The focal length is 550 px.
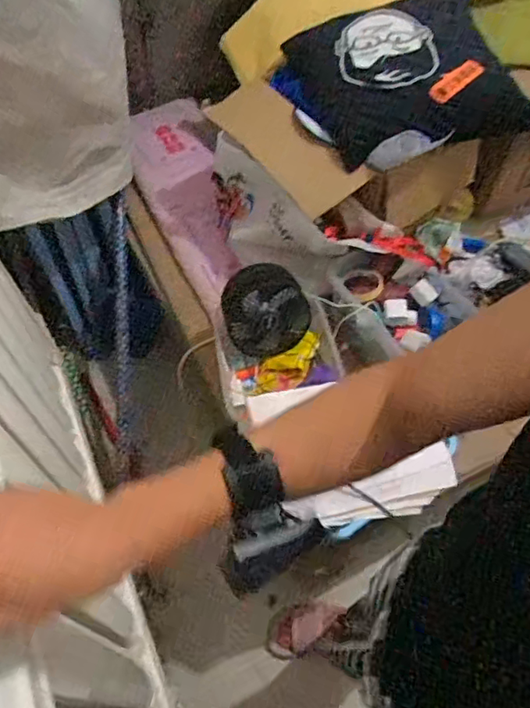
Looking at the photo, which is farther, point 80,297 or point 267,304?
point 80,297

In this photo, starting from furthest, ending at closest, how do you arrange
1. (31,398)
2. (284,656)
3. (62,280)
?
(62,280) → (284,656) → (31,398)

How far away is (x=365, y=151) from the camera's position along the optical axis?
99.1cm

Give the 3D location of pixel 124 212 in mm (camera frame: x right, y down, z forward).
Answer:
(-349, -354, 1336)

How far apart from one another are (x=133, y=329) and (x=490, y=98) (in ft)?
2.98

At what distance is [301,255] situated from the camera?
1.04 meters

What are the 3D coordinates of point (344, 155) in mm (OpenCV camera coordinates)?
(150, -379, 1009)

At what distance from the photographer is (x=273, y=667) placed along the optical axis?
3.972ft

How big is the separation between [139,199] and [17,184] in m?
0.31

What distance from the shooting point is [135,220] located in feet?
4.38

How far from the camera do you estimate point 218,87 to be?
5.051 ft

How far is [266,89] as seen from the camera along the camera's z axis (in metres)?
1.09

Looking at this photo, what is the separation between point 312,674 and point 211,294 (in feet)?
2.72

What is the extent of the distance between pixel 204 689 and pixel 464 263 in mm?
1063

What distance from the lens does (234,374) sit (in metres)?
1.04

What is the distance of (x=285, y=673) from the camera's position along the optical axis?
1212 mm

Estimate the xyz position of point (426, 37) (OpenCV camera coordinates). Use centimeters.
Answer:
(31.0, -60.8, 100.5)

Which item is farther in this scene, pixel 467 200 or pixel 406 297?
pixel 467 200

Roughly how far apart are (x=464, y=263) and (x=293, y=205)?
476mm

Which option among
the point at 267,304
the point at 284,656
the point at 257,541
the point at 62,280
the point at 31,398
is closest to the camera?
the point at 257,541

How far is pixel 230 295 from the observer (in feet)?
3.22

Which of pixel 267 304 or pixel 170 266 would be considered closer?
pixel 267 304

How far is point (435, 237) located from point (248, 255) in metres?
0.47
